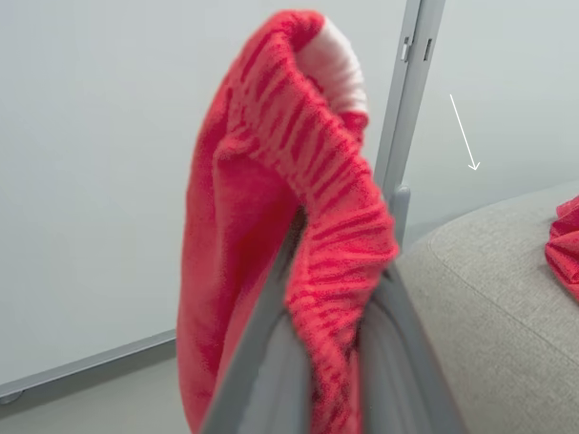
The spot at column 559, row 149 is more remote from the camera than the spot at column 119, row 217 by 505 millimetres.
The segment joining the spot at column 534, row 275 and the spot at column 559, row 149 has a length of 797 millimetres.
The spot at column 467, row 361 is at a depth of 427 millimetres.
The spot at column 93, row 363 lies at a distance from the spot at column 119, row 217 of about 228 millimetres.
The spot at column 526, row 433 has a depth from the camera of 381 millimetres.
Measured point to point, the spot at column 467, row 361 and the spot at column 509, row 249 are 124 millimetres apart.
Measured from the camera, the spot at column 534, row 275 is 432 millimetres away.
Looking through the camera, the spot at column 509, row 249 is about 466 millimetres away.
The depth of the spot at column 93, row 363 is 657 millimetres.
